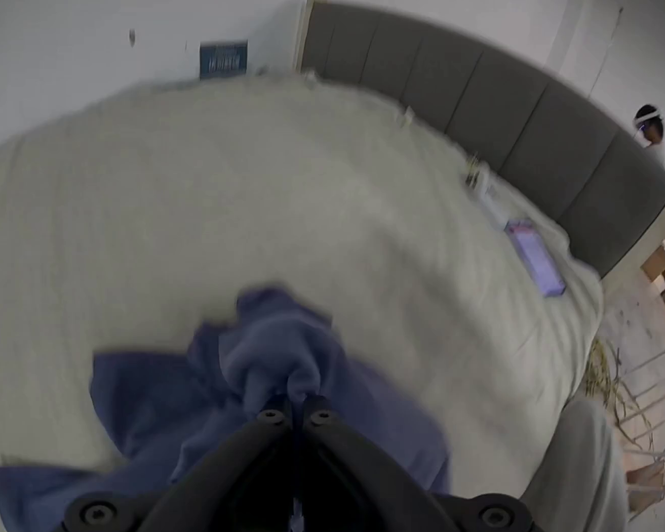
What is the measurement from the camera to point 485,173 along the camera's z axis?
47.8 centimetres

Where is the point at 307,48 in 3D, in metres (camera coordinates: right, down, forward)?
(-0.065, -0.751, 0.805)

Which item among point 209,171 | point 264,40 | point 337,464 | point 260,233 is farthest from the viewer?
point 264,40

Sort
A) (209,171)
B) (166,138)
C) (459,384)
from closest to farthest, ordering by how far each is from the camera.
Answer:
1. (459,384)
2. (209,171)
3. (166,138)

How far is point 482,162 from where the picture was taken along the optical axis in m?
0.560

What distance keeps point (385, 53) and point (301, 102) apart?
281 mm

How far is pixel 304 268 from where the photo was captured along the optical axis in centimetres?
30.6

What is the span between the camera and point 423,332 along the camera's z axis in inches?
11.58

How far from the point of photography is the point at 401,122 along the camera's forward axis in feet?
2.037

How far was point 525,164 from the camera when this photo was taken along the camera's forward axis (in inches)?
19.15

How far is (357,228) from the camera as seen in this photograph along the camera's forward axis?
1.204 feet

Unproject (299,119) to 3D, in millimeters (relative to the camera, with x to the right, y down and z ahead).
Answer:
(-61, -298, 533)

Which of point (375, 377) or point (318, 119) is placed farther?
point (318, 119)

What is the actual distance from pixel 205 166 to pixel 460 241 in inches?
15.40

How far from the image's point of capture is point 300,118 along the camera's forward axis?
1.762ft

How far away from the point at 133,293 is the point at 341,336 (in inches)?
8.17

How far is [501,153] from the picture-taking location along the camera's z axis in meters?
0.520

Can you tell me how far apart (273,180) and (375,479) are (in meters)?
0.384

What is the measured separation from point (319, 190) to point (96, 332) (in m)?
0.325

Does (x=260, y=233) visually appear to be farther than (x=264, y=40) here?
No

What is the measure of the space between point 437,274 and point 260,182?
0.266m

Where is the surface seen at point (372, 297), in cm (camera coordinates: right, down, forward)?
(4.3, 3.4, 30.5)

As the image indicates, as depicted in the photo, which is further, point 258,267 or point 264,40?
point 264,40
